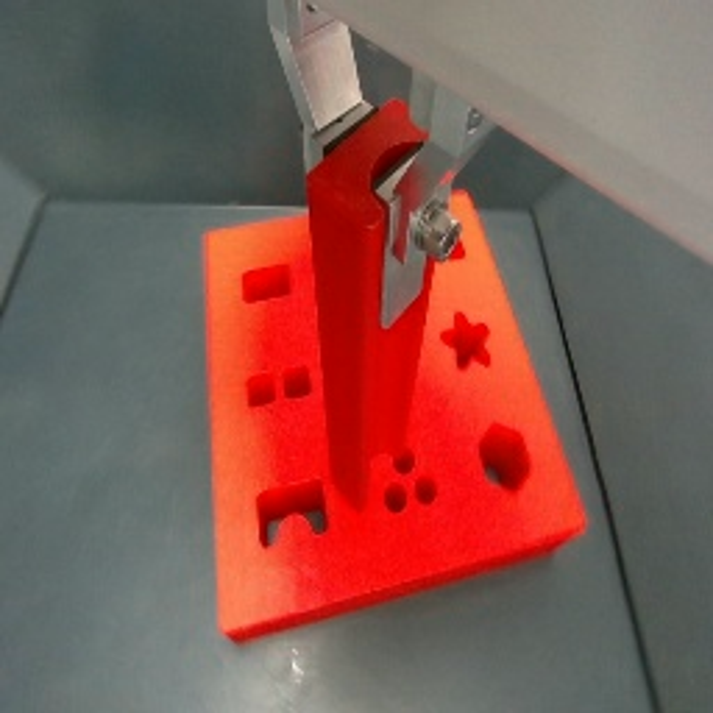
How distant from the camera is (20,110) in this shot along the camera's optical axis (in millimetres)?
382

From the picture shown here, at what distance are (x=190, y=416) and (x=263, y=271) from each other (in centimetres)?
10.4

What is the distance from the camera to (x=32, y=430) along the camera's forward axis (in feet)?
1.09

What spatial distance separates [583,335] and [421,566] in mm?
227

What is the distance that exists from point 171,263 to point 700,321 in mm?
434

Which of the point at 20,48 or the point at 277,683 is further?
the point at 20,48

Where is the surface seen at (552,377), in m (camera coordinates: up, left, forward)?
(-0.014, -0.177, 0.375)

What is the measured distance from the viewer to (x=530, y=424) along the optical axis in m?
0.30

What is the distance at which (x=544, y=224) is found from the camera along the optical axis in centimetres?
43.7

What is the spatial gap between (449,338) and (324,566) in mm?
159

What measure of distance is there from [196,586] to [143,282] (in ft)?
0.70

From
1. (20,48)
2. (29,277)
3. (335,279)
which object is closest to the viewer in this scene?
(335,279)

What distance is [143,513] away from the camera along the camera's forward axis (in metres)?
0.31

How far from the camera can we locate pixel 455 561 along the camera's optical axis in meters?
0.26

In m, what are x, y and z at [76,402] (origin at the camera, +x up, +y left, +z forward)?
(-0.028, 0.217, 0.345)

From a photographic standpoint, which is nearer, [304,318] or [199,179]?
[304,318]

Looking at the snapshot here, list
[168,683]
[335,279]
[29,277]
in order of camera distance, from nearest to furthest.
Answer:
[335,279] → [168,683] → [29,277]

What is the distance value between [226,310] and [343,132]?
0.21 metres

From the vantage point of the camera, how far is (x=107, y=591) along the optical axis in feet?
0.96

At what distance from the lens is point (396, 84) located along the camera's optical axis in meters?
0.38

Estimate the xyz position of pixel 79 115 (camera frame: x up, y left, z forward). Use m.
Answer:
(0.162, 0.241, 0.385)

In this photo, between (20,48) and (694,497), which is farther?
(20,48)

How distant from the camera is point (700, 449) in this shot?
0.29 metres
